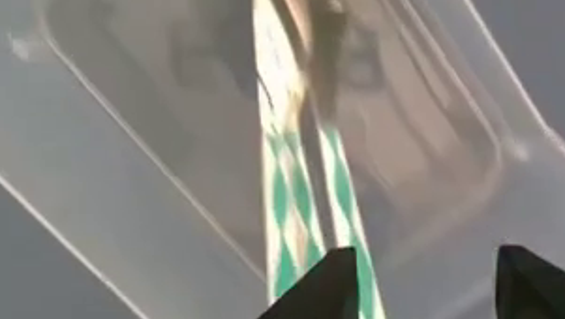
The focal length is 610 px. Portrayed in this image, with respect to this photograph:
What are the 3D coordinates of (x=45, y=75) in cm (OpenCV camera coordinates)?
(-8.8, -3.1, 24.7)

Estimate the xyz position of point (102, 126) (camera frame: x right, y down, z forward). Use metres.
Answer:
(-0.069, -0.013, 0.252)

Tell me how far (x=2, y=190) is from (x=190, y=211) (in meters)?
0.07

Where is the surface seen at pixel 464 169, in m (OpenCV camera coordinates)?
(0.079, 0.004, 0.258)

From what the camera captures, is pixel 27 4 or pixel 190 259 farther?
pixel 190 259

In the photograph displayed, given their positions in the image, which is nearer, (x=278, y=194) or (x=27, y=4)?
(x=278, y=194)

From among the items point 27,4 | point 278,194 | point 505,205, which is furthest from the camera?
point 505,205

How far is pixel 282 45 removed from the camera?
212mm

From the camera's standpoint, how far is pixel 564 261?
0.27 metres

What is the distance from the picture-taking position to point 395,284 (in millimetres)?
271

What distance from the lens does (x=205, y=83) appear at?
24.8 cm

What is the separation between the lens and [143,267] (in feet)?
0.88

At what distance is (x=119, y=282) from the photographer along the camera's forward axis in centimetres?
26.9

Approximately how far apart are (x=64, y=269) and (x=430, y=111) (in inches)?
6.52

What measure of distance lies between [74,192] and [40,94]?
1.57 inches

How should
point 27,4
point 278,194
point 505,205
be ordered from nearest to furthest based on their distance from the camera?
1. point 278,194
2. point 27,4
3. point 505,205

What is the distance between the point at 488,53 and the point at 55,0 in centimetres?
16.8

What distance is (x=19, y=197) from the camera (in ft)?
0.85

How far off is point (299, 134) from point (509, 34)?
105mm

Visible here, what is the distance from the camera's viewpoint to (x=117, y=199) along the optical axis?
260mm

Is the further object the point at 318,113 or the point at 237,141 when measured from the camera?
the point at 237,141

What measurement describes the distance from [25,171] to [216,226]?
0.08 meters

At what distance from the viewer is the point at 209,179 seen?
0.26 m
